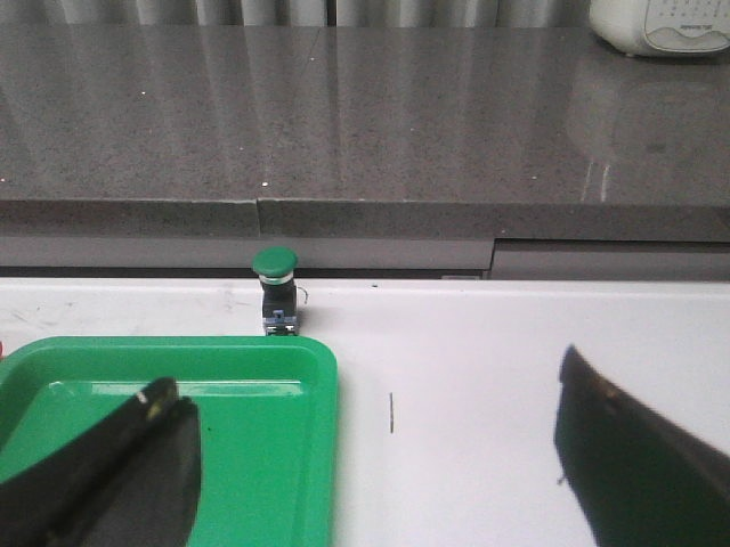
From the camera, how far is the point at (x=448, y=374)?
A. 909 mm B. 467 mm
B
The point at (x=168, y=207) is it farther from camera than the point at (x=413, y=468)?
A. Yes B. No
A
Estimate depth: the point at (x=161, y=480).
A. 49 mm B. 101 mm
B
What's the camera depth reading for the point at (x=338, y=149)?
A. 169 mm B. 257 mm C. 391 mm D. 597 mm
D
Range to the point at (x=715, y=35)?
A. 793 mm B. 1179 mm
A
Where along the depth axis is the point at (x=237, y=194), counting from the camera?
A. 152 mm B. 961 mm C. 520 mm D. 281 mm
C
How far would I have to move to get from the point at (x=448, y=374) to the point at (x=161, y=480) in a straight line?
A. 386 mm B. 231 mm
A
Find the distance between the point at (x=413, y=468) and the point at (x=237, y=194).
A. 570 mm B. 285 mm
B
